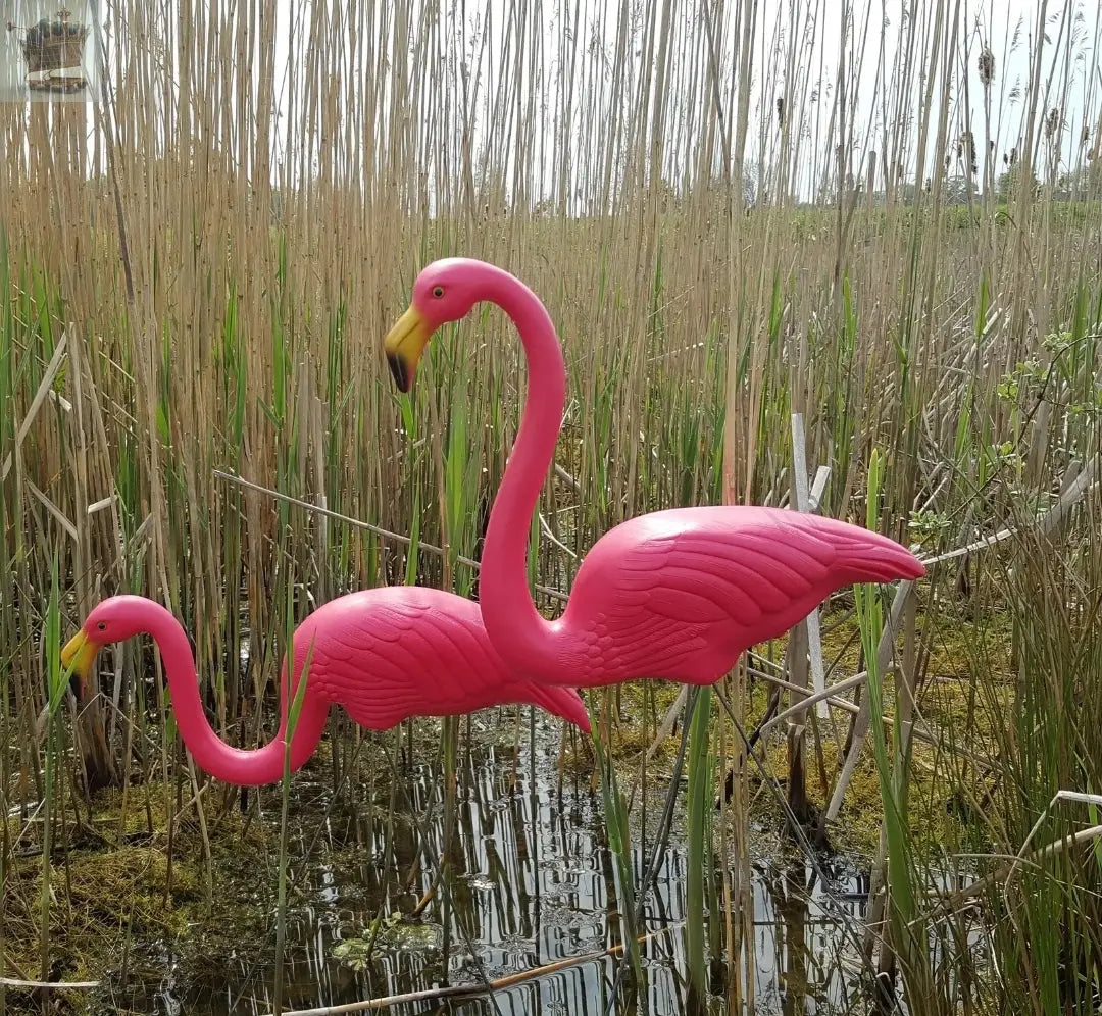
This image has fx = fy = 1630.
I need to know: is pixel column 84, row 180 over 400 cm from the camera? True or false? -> false
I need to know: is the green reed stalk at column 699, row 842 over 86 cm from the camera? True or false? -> true
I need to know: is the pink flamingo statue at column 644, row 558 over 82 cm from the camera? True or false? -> true
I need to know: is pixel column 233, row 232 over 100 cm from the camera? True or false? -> true
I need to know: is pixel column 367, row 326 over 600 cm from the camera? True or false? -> false
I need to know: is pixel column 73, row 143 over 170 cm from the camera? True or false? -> true
